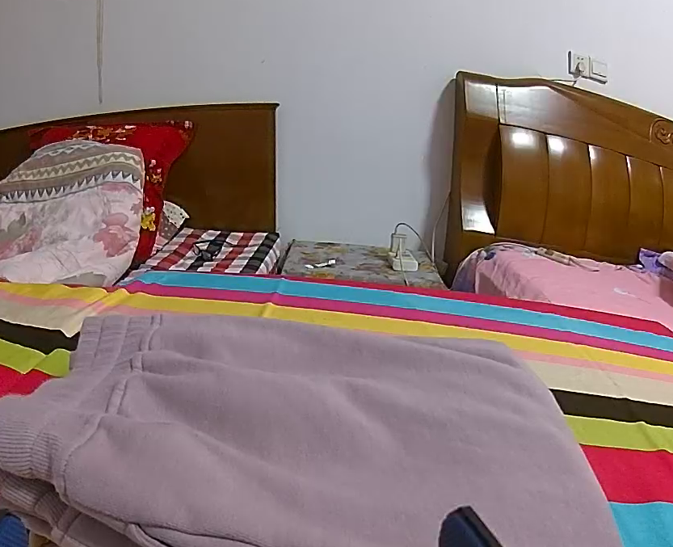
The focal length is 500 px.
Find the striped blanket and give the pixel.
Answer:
[666,491]

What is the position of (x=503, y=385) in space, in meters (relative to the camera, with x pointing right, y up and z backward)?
(0.106, -0.064, -0.293)

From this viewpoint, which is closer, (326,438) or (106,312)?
(326,438)

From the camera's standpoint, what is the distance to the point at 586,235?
1565 millimetres

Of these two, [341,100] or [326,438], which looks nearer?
[326,438]

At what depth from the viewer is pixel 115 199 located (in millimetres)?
1208

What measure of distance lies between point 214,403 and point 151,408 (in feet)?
0.102

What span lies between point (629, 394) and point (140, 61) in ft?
5.620

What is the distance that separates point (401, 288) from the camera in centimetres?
64.9

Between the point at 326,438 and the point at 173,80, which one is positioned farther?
the point at 173,80

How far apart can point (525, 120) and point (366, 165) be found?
0.574 m

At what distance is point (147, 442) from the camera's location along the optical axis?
181 mm

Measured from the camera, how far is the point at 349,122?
164.7 cm

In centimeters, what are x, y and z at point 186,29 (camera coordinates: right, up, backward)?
(-46.4, 87.1, -153.5)

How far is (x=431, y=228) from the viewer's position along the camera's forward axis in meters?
1.752

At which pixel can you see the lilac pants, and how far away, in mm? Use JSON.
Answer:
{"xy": [287, 458], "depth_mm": 205}

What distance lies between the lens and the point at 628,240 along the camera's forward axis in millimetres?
1568

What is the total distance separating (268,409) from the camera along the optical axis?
0.235m

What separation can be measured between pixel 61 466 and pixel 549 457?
228 millimetres
